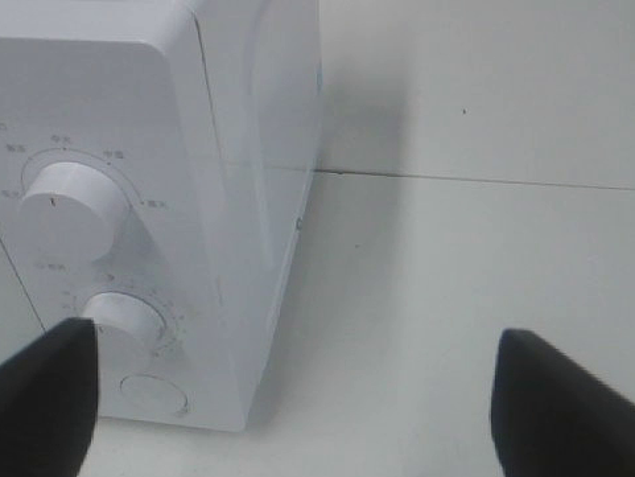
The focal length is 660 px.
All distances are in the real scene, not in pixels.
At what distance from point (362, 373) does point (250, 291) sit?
0.10m

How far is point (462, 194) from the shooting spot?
0.52 meters

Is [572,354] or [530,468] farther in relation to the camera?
[572,354]

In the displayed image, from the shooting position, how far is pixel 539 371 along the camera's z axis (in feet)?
0.34

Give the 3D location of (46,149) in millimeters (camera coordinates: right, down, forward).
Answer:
(-100, -33, 241)

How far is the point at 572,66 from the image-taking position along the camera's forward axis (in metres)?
0.64

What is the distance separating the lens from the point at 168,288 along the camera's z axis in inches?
11.36

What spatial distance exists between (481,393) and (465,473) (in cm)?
5.1

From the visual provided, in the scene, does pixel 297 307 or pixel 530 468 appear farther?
pixel 297 307

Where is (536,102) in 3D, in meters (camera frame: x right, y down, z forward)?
(0.199, -0.124, 0.600)

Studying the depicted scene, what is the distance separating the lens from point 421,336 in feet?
1.39

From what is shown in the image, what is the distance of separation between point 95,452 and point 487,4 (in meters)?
0.61

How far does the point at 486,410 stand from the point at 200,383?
165mm

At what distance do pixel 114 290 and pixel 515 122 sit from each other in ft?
1.35

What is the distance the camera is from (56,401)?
0.325 feet

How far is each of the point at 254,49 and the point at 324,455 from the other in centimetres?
22.0

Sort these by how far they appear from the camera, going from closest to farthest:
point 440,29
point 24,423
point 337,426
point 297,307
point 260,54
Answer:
point 24,423
point 260,54
point 337,426
point 297,307
point 440,29

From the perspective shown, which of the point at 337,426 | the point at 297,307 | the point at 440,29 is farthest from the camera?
the point at 440,29

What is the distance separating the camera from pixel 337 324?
434 millimetres

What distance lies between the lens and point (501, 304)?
440mm

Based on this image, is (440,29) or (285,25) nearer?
(285,25)

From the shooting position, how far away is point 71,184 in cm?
23.9

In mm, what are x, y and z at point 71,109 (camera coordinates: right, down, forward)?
(-86, -45, 227)
